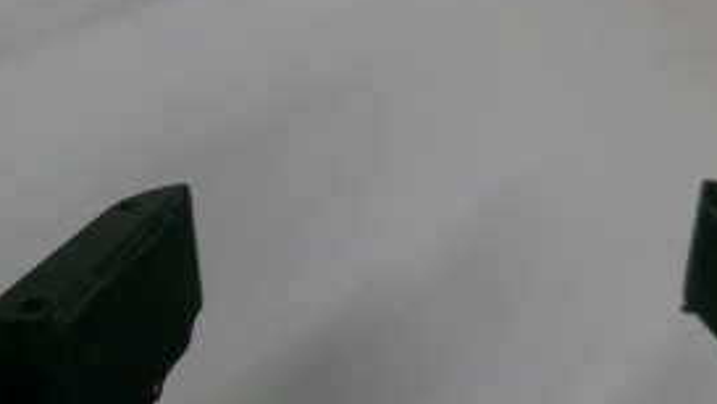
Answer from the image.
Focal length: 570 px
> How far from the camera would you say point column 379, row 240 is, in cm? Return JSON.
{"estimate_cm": 15.7}
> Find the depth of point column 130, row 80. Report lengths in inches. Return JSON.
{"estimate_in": 7.4}
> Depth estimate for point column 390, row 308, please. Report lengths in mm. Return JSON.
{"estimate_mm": 147}
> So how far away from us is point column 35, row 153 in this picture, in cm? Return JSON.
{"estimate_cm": 17.1}
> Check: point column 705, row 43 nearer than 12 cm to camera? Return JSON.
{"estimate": false}
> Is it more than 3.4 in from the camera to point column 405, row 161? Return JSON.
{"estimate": true}
